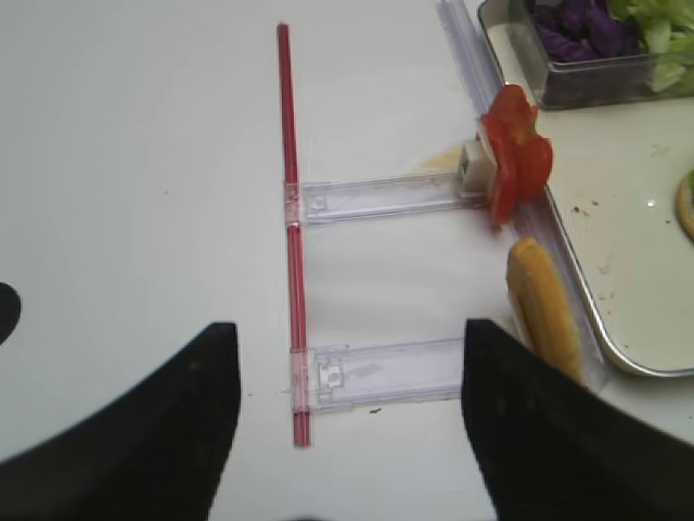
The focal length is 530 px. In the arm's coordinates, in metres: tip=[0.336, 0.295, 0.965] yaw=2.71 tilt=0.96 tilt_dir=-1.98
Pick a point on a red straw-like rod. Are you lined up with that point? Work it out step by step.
Red straw-like rod: pixel (295, 244)
Where the gripper would land if lowered vertically: (359, 495)
Error right in the image ≈ -0.043 m
Error up in the image ≈ 0.165 m
Image right, in the arm's axes = (cos(yaw), sin(yaw)) = (cos(2.71), sin(2.71)) = (-0.908, 0.418)
Image up, in the arm's axes = (-sin(yaw), cos(yaw)) = (-0.418, -0.908)
Move = error right × image right + error up × image up = -0.043 × (-0.908, 0.418) + 0.165 × (-0.418, -0.908) = (-0.030, -0.168) m
Goal = tip + move = (0.336, 0.295) + (-0.030, -0.168) = (0.306, 0.127) m
Distance to move = √((-0.030)² + (-0.168)²) = 0.171 m
Lined up (within 0.02 m)? 0.171 ≥ 0.02, so no
